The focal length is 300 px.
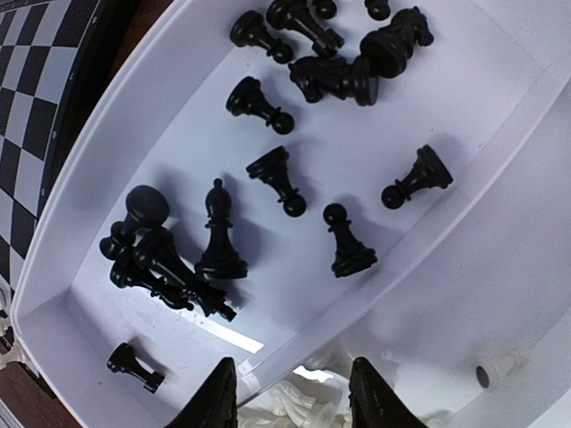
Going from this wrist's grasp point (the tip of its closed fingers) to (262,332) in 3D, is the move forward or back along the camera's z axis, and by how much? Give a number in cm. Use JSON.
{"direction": "forward", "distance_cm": 2.3}

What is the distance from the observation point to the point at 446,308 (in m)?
0.099

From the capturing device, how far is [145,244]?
105mm

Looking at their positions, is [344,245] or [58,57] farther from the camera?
[58,57]

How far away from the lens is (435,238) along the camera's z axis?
7.3 cm

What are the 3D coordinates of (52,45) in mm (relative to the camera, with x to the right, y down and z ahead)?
(-140, -98, 120)

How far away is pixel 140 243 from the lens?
10.5 centimetres

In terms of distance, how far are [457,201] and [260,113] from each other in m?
0.070

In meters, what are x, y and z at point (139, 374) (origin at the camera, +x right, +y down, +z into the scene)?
(-0.074, 0.081, 0.122)

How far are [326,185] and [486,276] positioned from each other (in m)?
0.070

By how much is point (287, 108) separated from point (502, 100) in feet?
0.270

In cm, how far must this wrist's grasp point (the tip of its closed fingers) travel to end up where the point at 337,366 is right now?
2.6

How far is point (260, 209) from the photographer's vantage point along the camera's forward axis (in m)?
0.111

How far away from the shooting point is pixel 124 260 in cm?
11.0

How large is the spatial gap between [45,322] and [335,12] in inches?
8.28

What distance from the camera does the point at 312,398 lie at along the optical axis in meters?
0.108

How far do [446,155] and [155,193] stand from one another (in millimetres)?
113

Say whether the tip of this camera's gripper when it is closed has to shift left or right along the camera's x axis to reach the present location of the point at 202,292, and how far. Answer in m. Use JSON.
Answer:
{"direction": "left", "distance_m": 0.035}

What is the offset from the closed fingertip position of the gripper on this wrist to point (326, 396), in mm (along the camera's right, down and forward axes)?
(14, 24, 19)

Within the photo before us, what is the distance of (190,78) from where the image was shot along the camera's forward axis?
106mm

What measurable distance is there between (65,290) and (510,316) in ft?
0.732

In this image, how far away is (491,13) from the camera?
8.3 cm

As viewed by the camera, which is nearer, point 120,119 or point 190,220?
point 120,119

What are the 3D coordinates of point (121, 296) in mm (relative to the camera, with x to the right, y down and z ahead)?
(-83, 42, 131)
